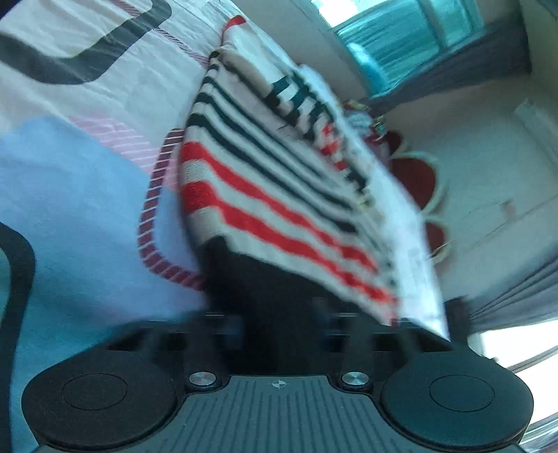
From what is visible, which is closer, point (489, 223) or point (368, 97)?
point (489, 223)

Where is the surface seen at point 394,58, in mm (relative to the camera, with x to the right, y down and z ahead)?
(1450, -2312, 2403)

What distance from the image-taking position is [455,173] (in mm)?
1799

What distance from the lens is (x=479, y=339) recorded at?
50.35 inches

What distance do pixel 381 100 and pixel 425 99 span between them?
1.651ft

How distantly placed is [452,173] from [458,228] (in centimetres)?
51.8

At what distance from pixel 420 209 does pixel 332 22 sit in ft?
5.622

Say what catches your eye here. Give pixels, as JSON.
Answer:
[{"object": "patterned bedsheet", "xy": [70, 195]}, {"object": "small knitted garment", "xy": [265, 181]}]

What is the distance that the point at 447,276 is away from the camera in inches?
63.85

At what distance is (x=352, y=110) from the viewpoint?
6.200 feet

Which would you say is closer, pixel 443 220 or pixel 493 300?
pixel 493 300

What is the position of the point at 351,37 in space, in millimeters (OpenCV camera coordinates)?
(831, -2349, 2188)

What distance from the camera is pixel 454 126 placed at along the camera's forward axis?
6.305 ft

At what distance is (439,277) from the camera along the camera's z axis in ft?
5.452

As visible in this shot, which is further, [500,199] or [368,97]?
[368,97]

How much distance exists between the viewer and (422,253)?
3.208 feet

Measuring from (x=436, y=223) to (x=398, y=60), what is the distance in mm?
2241

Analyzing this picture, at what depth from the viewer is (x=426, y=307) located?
26.86 inches
